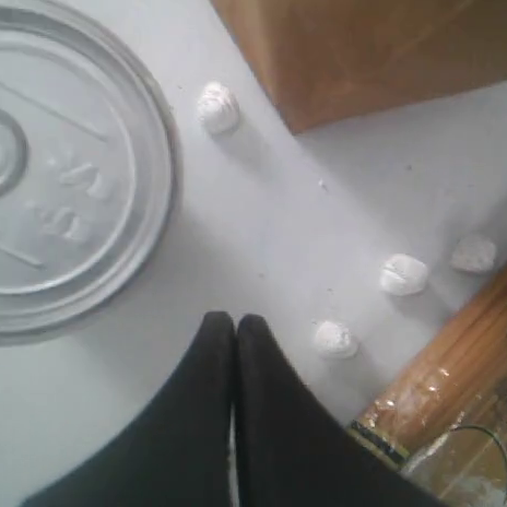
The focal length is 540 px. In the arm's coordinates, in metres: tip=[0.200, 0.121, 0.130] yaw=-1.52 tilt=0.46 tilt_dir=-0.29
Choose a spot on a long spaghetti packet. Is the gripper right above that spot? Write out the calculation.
Long spaghetti packet: pixel (492, 381)
Spot straight below the gripper: (190, 317)
Gap right in the picture ≈ 0.128 m
Gap up in the picture ≈ -0.025 m
Picture right, in the arm's axes = (cos(yaw), sin(yaw)) = (cos(-1.52), sin(-1.52)) = (0.051, -0.999)
Picture up, in the arm's axes = (-sin(yaw), cos(yaw)) = (0.999, 0.051)
Move = gap right × picture right + gap up × picture up = 0.128 × (0.051, -0.999) + (-0.025) × (0.999, 0.051) = (-0.018, -0.129) m
Target = tip + move = (0.200, 0.121) + (-0.018, -0.129) = (0.182, -0.008) m
Length of the move = √((-0.018)² + (-0.129)²) = 0.130 m
Lined up (within 0.02 m)? 0.130 ≥ 0.02, so no
